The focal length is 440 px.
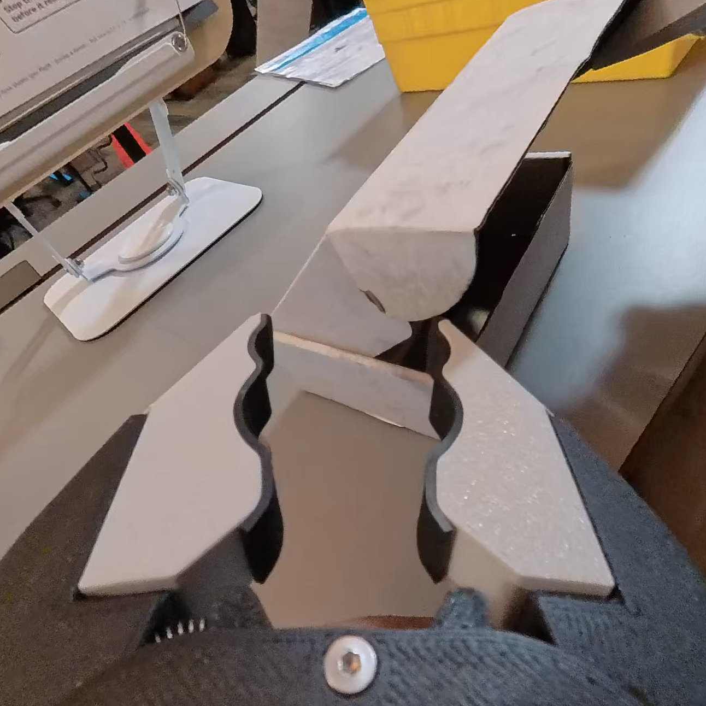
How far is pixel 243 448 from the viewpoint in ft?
0.28

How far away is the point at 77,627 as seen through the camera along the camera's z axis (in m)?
0.06

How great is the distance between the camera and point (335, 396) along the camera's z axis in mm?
232

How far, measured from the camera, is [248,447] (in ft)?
0.28

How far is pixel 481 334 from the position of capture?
0.587ft

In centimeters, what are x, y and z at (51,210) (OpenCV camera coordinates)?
(-218.3, -101.6, 326.4)

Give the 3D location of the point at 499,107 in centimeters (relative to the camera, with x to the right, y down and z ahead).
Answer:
(4.7, -7.8, 14.4)

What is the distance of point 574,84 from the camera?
379 millimetres

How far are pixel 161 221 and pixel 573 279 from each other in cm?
41.1

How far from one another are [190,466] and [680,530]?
0.882ft

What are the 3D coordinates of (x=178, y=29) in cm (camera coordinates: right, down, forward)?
(-13.4, -24.8, 35.0)

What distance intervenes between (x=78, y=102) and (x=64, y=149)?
0.03 metres

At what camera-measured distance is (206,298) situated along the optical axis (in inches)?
14.48

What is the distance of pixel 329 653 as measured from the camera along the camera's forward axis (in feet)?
0.17

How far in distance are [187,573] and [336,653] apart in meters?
0.03

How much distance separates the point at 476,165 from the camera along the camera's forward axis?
128 mm
